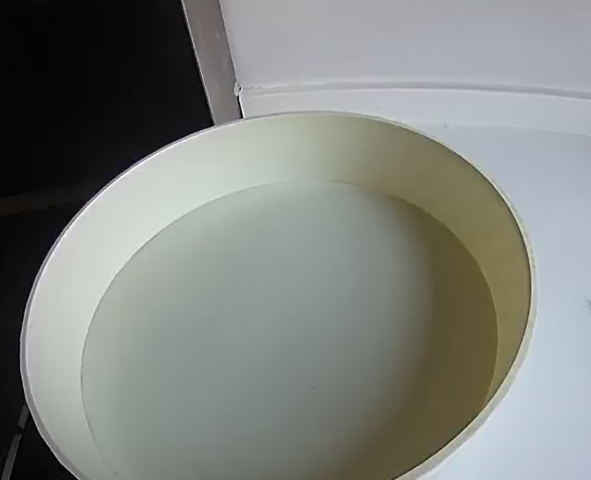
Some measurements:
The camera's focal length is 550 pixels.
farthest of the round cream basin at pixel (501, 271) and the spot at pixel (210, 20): the spot at pixel (210, 20)
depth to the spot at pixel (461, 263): 331 mm
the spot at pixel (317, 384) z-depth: 283 mm
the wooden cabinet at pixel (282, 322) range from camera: not in this picture
